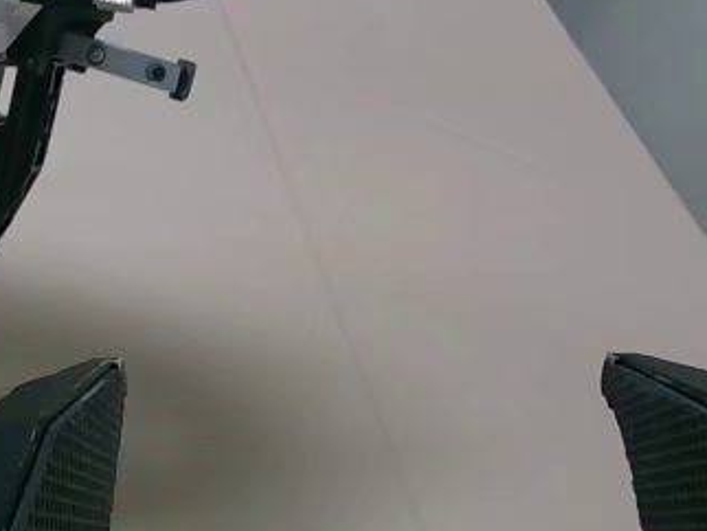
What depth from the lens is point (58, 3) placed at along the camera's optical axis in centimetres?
20.3

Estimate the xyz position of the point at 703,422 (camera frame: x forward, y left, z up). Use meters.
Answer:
(0.084, -0.033, -0.015)

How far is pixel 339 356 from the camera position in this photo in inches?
20.21

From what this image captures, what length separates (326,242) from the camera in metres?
0.57

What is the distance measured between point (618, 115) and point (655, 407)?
81.8 cm

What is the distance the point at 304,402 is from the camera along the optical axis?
0.48 metres

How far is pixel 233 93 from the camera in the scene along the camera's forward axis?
616mm

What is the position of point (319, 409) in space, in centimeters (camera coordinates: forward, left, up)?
(48.4, 2.0, -8.1)

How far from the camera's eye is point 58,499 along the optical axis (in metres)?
0.07

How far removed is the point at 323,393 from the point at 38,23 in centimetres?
29.2

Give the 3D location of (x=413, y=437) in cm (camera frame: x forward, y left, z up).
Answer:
(50.0, -3.4, -9.9)

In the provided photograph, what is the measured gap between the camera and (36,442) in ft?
0.24

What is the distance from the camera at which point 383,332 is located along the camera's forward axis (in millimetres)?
541

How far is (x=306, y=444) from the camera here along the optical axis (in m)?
0.47
